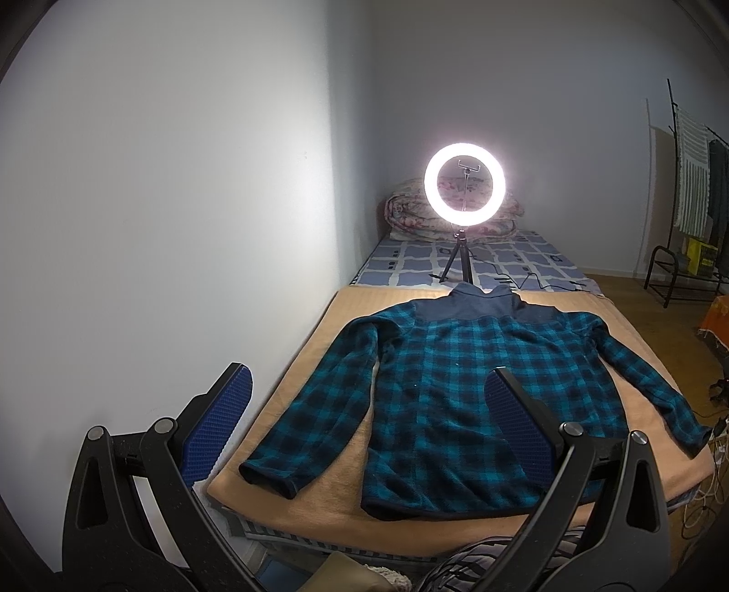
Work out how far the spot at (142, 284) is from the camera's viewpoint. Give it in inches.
approx. 10.5 in
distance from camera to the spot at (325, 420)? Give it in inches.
approx. 18.5 in
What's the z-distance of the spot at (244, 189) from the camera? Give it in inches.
approx. 17.9 in
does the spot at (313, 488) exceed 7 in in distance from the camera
yes
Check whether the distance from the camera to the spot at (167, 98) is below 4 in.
no
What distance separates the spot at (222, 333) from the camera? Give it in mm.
approx. 426 mm
